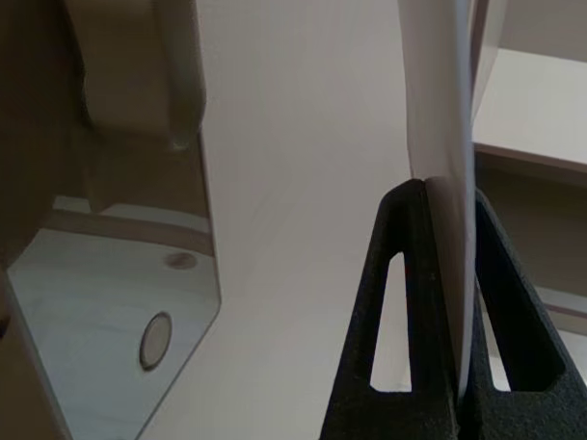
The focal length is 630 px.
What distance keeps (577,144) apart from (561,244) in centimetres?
35.2

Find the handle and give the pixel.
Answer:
(135, 46)

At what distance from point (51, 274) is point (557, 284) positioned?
1.315m

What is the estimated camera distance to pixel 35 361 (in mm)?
126

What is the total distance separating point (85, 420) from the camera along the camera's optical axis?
150 millimetres

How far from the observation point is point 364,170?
1.390 ft

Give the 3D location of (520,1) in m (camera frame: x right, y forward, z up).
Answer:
(0.520, 1.394, 0.501)

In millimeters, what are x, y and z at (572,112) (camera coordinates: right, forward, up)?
(559, 1210, 217)

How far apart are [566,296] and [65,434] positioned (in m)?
1.283

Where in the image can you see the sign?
(437, 56)

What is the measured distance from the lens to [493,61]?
1369 mm

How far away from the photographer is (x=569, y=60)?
4.638ft

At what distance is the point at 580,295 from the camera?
4.135 feet

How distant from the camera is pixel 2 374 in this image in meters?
0.126

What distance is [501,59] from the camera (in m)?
1.408
